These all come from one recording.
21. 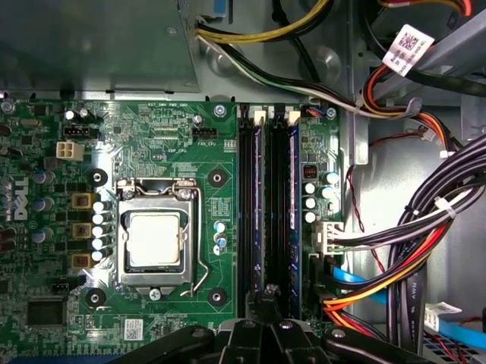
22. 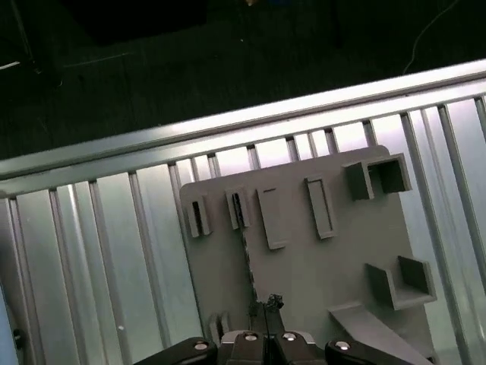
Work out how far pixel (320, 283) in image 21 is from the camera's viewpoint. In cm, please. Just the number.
17.2
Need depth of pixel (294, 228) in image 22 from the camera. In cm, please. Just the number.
28.6
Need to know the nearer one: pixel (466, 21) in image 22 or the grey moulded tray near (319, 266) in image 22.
grey moulded tray near (319, 266) in image 22
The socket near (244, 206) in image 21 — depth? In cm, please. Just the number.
18.8
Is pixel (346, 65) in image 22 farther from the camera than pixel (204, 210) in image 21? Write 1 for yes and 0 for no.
1
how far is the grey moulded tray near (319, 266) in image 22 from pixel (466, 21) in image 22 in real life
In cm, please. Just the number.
141.2
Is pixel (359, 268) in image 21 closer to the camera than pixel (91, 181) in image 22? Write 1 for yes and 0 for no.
1
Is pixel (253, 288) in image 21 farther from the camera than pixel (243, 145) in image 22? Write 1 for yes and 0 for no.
0
